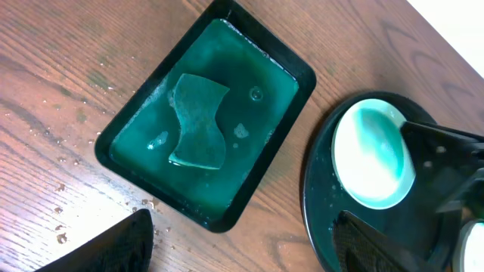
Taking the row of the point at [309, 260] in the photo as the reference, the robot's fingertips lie above it.
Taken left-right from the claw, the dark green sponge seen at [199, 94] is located 2 in left.
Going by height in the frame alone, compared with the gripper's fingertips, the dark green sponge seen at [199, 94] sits higher.
